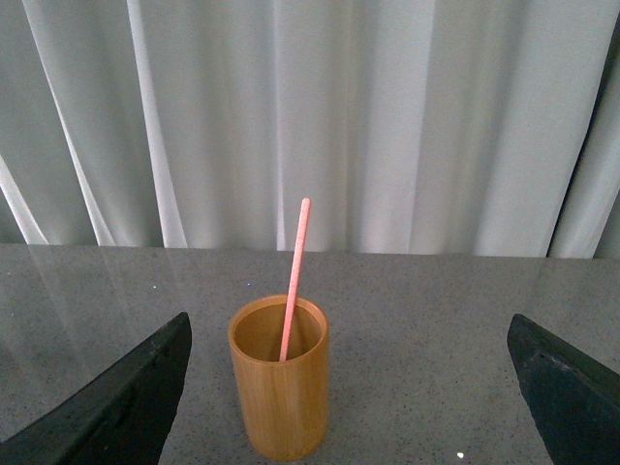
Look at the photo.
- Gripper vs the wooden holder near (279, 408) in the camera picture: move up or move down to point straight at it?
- Down.
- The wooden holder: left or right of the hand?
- Left.
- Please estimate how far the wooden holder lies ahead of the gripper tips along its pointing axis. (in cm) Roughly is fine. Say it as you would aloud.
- Twelve centimetres.
